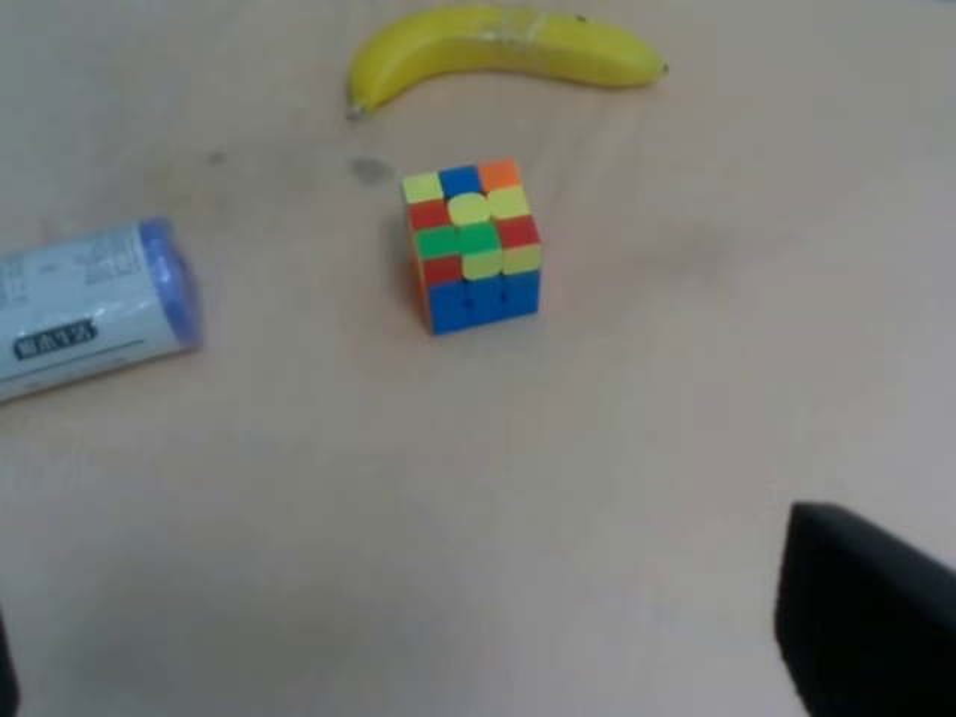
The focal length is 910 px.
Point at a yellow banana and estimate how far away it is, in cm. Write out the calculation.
Pixel: (575, 48)
Endpoints: (353, 67), (635, 36)
Size in the image = √((635 - 353)² + (67 - 36)²) = 284 px
Real size ≈ 16.8 cm
Distance from the camera = focal length × real size / size in the image = 910 × 16.8 / 284 = 53.8 cm
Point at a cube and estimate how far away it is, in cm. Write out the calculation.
Pixel: (475, 239)
Endpoints: (461, 167), (491, 321)
Size in the image = √((491 - 461)² + (321 - 167)²) = 157 px
Real size ≈ 7.6 cm
Distance from the camera = focal length × real size / size in the image = 910 × 7.6 / 157 = 44.1 cm
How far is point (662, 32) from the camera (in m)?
0.58
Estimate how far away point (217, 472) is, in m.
0.42
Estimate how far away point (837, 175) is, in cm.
50.8
